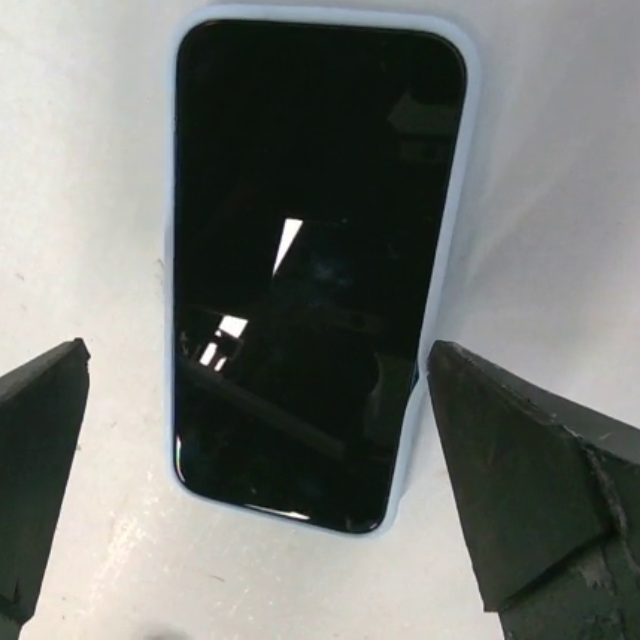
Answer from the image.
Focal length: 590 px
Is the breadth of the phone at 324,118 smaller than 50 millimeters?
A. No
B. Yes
A
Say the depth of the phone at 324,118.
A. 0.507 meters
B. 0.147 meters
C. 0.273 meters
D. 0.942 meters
B
